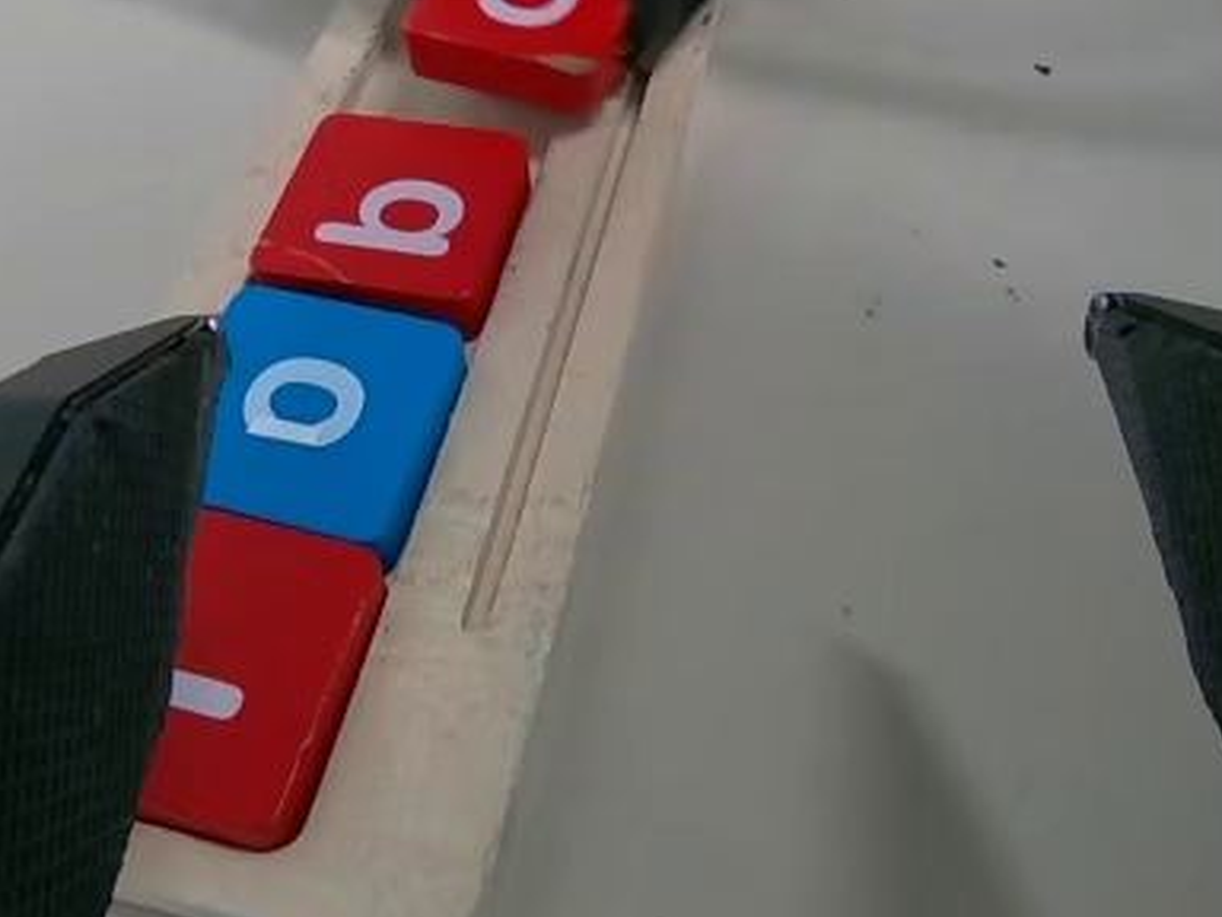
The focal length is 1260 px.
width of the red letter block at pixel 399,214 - 3.1 cm
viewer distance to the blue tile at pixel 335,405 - 14.7 cm
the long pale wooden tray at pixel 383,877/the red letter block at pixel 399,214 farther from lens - the red letter block
